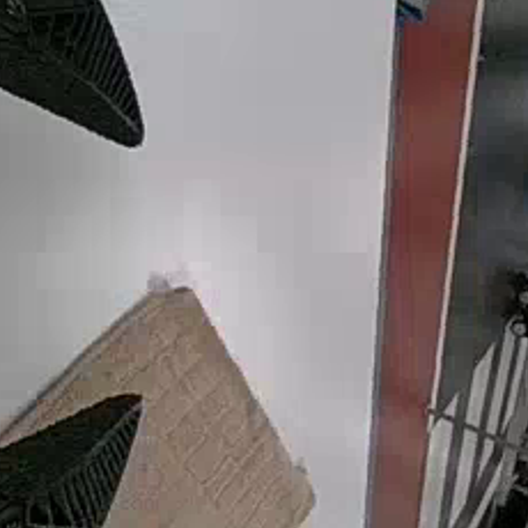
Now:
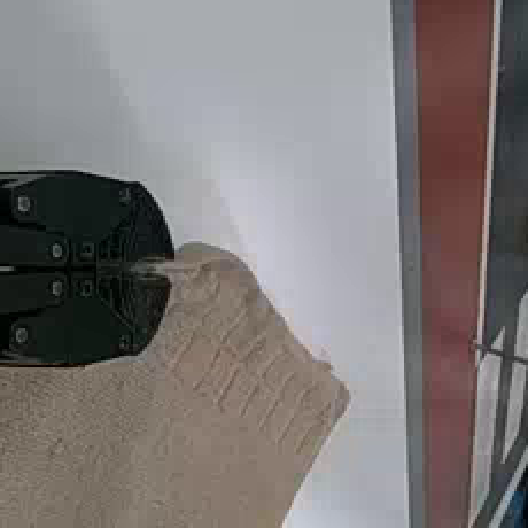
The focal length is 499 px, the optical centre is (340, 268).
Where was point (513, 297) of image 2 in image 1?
[468, 364]
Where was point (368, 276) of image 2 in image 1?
[349, 339]
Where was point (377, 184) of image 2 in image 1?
[364, 263]
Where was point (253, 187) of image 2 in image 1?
[271, 262]
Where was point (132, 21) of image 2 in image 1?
[207, 140]
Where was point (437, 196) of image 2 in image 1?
[403, 262]
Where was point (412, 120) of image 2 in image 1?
[385, 190]
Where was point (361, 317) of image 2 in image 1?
[339, 375]
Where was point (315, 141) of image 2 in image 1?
[320, 227]
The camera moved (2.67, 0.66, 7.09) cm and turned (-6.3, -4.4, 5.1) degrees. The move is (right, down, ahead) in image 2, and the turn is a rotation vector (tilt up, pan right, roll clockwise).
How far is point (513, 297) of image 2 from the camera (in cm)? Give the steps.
Same point in image 1: (468, 364)
Lens distortion: small
Without the rotation = (468, 364) rotated by (6.3, 4.4, -5.1) degrees = (513, 296)
Parallax in y = 296 - 297 = -1 px, too small to triangulate
Estimated depth ≈ 413.7 cm
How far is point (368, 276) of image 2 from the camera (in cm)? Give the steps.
Same point in image 1: (349, 339)
Lens distortion: small
Without the rotation = (349, 339) rotated by (6.3, 4.4, -5.1) degrees = (391, 281)
Parallax in x = 391 - 368 = 23 px
Pixels from centre = 391 - 340 = 51 px
Depth = (focal length × move right - pixels from centre × move ahead) / parallax = (499 × 2.67 - 51 × 7.09) / 23 = (1332.33 - 361.59) / 23 = 970.74 / 23 = 42.2 cm
